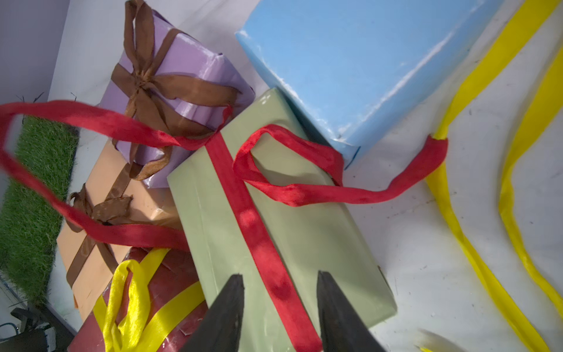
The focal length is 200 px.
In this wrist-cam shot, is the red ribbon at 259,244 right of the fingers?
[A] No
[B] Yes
[A] No
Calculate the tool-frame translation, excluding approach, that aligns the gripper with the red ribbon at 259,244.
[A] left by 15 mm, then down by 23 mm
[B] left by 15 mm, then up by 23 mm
[A] left by 15 mm, then down by 23 mm
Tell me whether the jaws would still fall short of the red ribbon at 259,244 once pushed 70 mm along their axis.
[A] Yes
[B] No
[B] No
